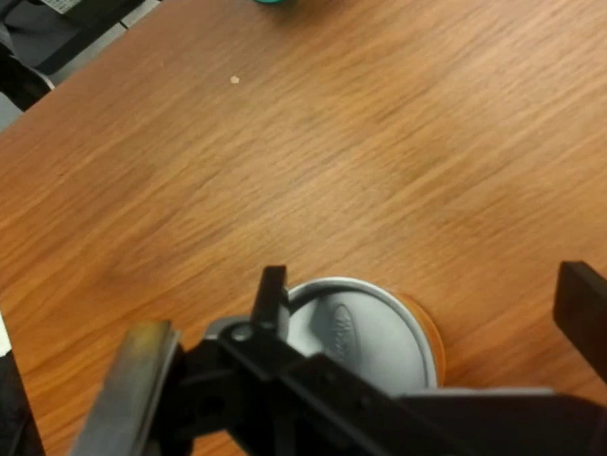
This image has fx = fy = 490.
<question>Could you estimate how far the surface at (x=21, y=369) is from the camera? No need to be exact. Tell me briefly.</question>
<answer>That's 285mm.</answer>
<question>Roughly how far is the surface at (x=310, y=418) from the surface at (x=464, y=351) in the actual scene? No need to be exact. Tell me briefly.</question>
<answer>It comes to 136mm.</answer>
<question>the depth at the surface at (x=89, y=343)? No need to be exact. Tell me briefly.</question>
<answer>I'd say 273mm.</answer>
